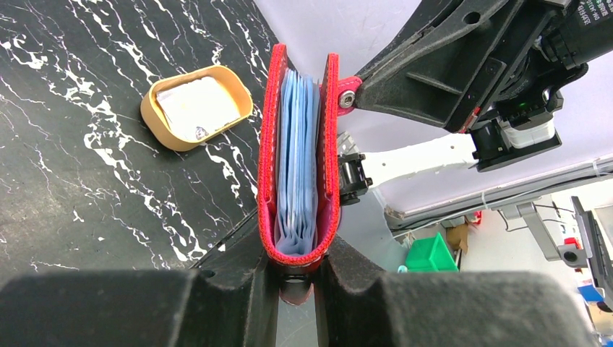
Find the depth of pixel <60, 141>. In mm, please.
362 millimeters, roughly.
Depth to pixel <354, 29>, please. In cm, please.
That's 72.1 centimeters.
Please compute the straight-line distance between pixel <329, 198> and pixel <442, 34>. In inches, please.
That's roughly 5.4 inches.
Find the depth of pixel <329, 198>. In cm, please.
Its depth is about 8.5 centimeters.
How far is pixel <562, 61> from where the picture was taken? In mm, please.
228 millimeters from the camera.
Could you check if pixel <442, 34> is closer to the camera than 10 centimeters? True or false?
False.
